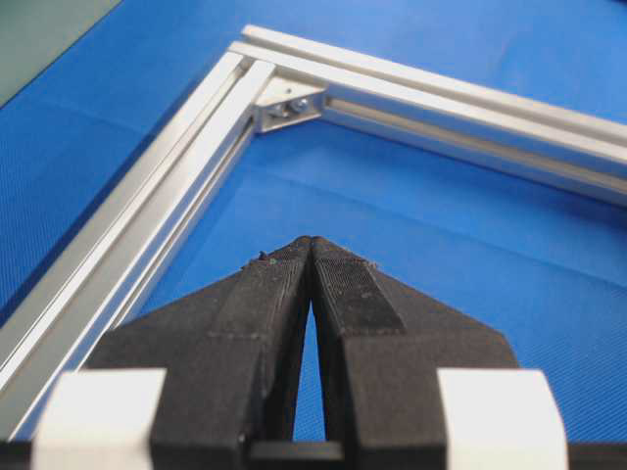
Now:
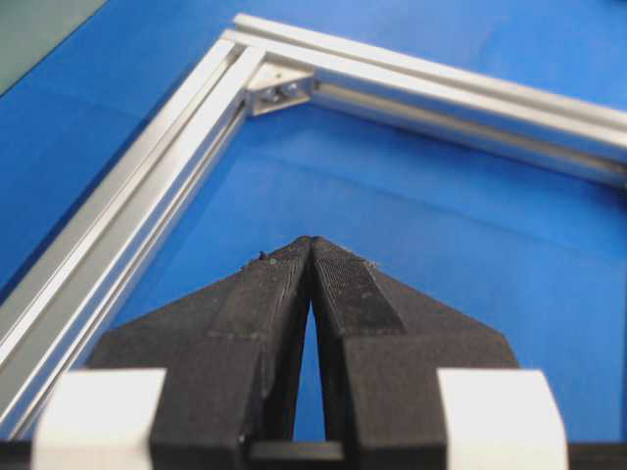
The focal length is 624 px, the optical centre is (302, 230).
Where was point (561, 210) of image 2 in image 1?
[583, 233]
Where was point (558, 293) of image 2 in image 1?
[582, 322]
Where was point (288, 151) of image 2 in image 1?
[298, 168]
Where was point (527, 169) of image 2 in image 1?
[546, 190]
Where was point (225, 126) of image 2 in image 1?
[233, 143]
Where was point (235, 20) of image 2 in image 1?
[244, 31]
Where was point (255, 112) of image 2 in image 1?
[263, 128]
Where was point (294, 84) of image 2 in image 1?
[305, 100]
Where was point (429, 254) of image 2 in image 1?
[446, 279]
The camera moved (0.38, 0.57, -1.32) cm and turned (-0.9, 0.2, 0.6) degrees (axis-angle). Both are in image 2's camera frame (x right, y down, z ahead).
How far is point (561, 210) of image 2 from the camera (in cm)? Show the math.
Same point in image 1: (583, 233)
Lens distortion: small
Without the rotation = (583, 233) rotated by (0.9, -0.2, -0.6) degrees = (580, 220)
Shift in x = 580 - 561 = 19 px
Pixels from centre = 580 - 302 = 278 px
Depth = (focal length · move right - pixels from centre · move ahead) / shift = (624 · 0.38 - 278 · (-1.32)) / 19 = (237.12 - (-366.96)) / 19 = 604.08 / 19 = 31.8 cm
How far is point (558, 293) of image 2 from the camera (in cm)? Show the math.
Same point in image 1: (582, 322)
Lens distortion: small
Without the rotation = (582, 322) rotated by (0.9, -0.2, -0.6) degrees = (580, 309)
Shift in x = 580 - 558 = 22 px
Pixels from centre = 580 - 302 = 278 px
Depth = (focal length · move right - pixels from centre · move ahead) / shift = (624 · 0.38 - 278 · (-1.32)) / 22 = (237.12 - (-366.96)) / 22 = 604.08 / 22 = 27.5 cm
